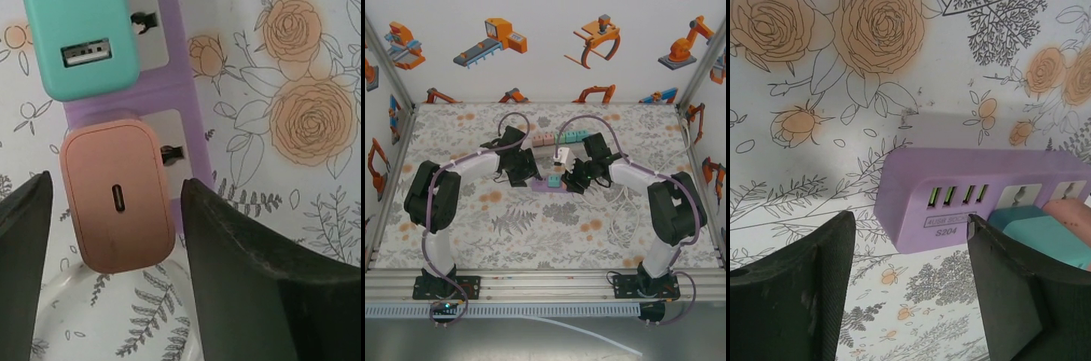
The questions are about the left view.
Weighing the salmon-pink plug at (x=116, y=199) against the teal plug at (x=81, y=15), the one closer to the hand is the salmon-pink plug.
